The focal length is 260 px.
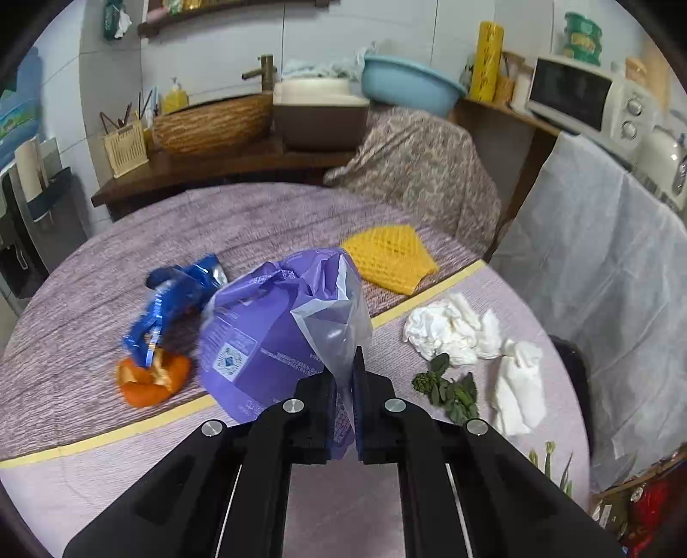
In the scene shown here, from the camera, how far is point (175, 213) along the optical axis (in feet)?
1.154

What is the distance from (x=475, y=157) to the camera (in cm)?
66.1

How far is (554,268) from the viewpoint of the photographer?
495mm

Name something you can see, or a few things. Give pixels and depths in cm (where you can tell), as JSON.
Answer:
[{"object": "purple plastic bag", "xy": [275, 331]}, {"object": "round table", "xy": [129, 258], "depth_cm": 27.6}, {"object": "microwave", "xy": [588, 99]}, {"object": "blue wrapper", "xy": [176, 296], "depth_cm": 16.5}, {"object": "cloth-covered chair", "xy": [420, 172], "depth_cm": 64.6}, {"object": "wooden counter", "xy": [215, 168], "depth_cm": 54.3}]

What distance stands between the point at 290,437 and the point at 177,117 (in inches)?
28.46

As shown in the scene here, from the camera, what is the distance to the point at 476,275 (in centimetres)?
29.5

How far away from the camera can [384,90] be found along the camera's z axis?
1.924 ft

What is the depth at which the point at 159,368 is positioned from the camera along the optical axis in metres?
0.162

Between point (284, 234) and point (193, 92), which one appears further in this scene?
point (193, 92)

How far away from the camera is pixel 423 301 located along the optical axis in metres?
0.260

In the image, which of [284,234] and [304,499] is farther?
[284,234]

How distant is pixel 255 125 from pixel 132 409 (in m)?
0.692

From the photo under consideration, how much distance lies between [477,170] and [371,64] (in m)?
0.453

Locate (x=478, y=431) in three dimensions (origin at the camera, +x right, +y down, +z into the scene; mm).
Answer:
(39, 42, 62)

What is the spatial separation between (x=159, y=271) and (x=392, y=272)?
0.223 meters

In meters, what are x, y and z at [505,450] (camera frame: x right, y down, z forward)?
(0.044, 0.045, 0.052)

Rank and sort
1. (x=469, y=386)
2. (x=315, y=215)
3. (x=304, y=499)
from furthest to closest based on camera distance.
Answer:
(x=315, y=215) > (x=469, y=386) > (x=304, y=499)

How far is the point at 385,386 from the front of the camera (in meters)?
0.092
